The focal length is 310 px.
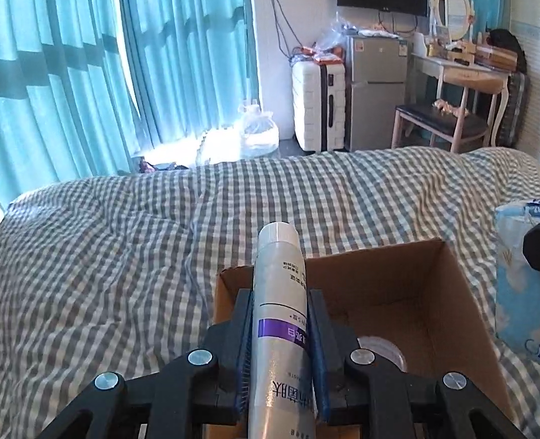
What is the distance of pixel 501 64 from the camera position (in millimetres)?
1594

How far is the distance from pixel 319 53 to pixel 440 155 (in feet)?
4.894

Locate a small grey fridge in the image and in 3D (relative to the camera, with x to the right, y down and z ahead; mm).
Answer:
[378, 89], at (691, -836, 1766)

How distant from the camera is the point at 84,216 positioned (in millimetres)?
499

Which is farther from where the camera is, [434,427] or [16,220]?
[16,220]

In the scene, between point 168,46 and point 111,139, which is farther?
point 168,46

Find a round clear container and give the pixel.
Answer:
(378, 347)

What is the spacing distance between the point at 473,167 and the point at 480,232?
0.759 ft

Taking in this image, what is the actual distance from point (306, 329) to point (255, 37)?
2208 mm

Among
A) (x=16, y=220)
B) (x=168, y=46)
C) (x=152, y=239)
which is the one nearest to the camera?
(x=152, y=239)

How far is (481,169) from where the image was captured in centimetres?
53.9

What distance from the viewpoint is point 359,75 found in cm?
170.4

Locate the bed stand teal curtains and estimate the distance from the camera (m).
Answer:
[115,29], 1.608 m

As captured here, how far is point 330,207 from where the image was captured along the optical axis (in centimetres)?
47.4

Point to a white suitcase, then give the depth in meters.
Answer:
[320, 104], 1.780 meters

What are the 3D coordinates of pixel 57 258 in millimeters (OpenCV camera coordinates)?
(-311, 57, 370)

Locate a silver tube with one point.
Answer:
(283, 389)

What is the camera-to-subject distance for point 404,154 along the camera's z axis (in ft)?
1.784

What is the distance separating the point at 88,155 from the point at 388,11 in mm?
2154

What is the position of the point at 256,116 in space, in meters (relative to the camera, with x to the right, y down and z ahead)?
(-0.079, -0.576, 1.659)

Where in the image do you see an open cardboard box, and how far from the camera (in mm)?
[455, 304], 238 mm

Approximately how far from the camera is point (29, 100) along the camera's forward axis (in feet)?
2.708

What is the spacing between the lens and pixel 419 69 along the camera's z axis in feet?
6.121
